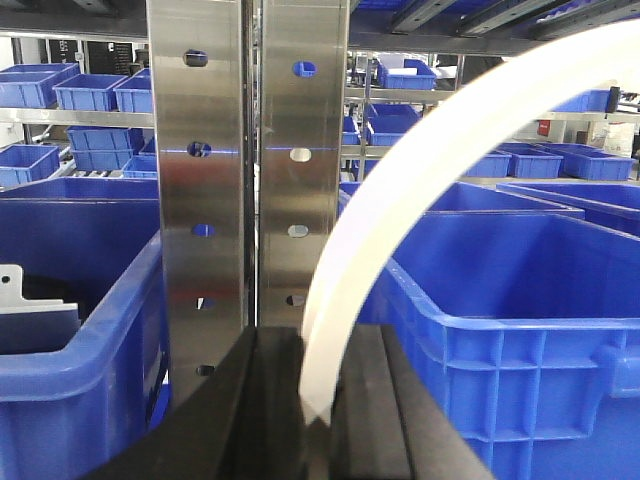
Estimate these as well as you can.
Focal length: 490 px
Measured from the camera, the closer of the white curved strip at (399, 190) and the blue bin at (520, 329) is the white curved strip.
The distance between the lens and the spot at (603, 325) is 300 millimeters.
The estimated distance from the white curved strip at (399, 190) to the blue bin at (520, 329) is 250 millimeters.
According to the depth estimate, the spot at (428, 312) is 322 millimeters from the camera.
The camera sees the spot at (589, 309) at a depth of 617 millimeters.
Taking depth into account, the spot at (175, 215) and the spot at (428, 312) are 171 millimeters apart.
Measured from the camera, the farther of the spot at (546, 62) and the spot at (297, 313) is the spot at (297, 313).
